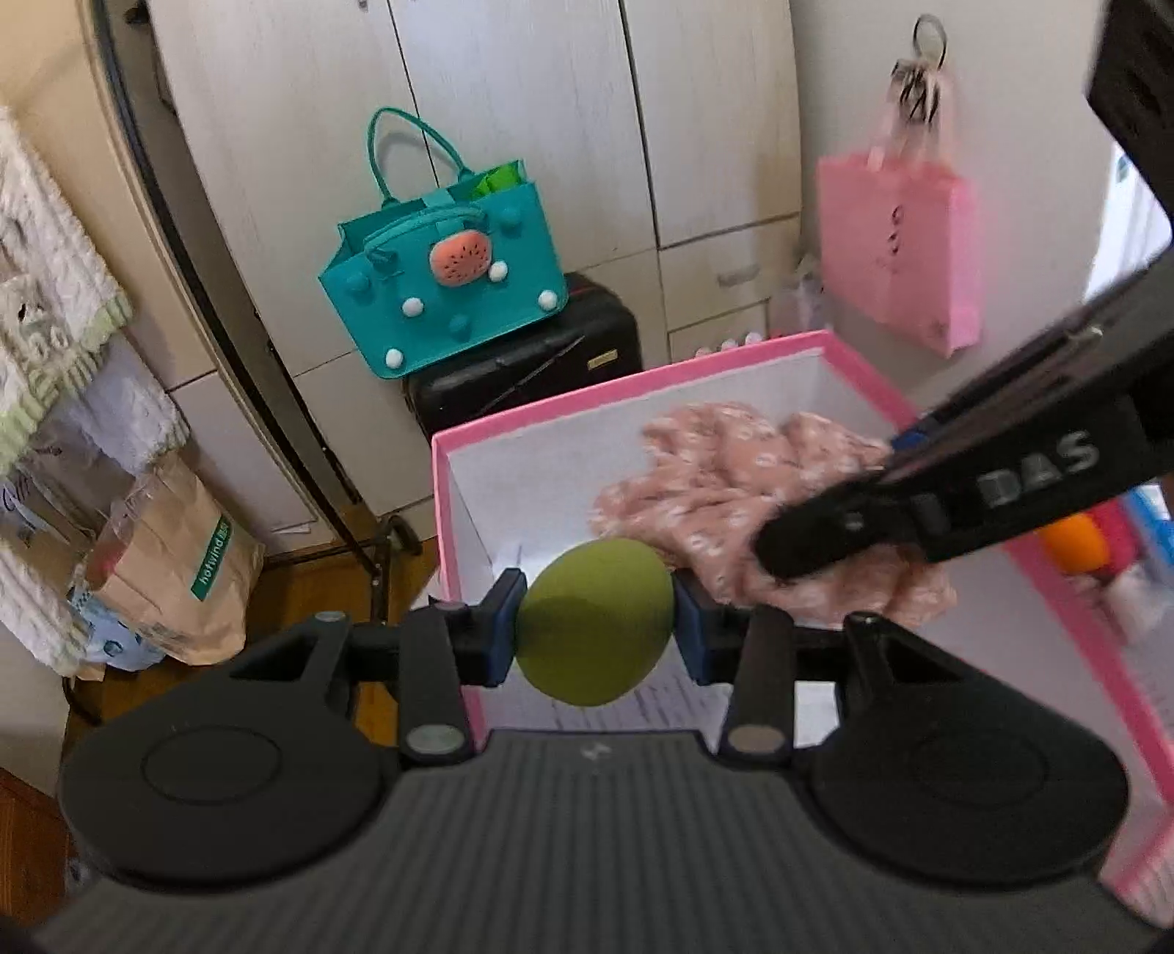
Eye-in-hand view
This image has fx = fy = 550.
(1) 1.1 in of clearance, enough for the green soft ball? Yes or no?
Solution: No.
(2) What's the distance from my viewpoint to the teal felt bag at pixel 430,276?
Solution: 26 in, roughly.
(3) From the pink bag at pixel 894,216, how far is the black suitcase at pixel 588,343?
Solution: Around 20 in, point to point.
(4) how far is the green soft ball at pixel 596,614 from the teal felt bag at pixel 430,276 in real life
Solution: That's roughly 25 in.
